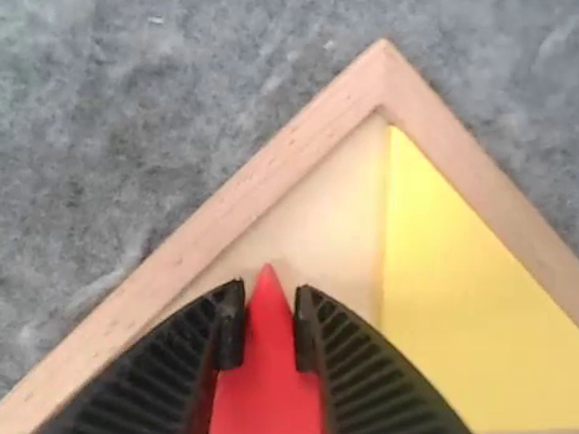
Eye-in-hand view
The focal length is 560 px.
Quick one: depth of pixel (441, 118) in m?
about 0.119 m
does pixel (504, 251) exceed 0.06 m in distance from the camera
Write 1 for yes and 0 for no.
1
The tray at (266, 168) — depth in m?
about 0.122 m
